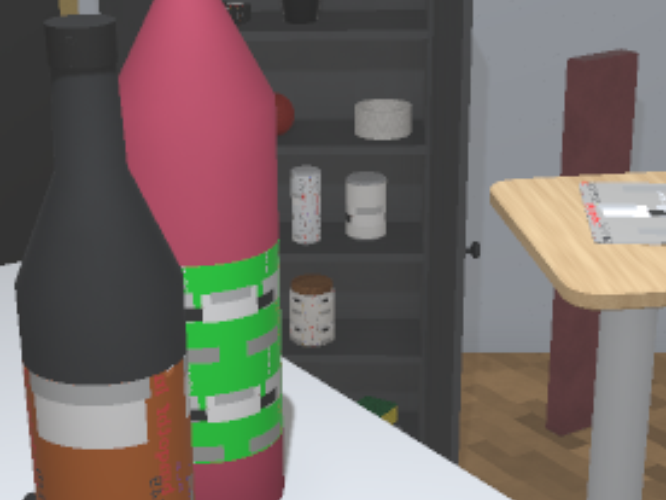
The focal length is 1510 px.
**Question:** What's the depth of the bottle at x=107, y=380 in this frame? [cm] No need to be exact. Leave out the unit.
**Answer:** 66

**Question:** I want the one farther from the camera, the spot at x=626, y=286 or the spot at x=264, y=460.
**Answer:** spot at x=264, y=460

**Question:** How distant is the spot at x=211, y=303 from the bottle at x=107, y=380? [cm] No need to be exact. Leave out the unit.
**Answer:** 14

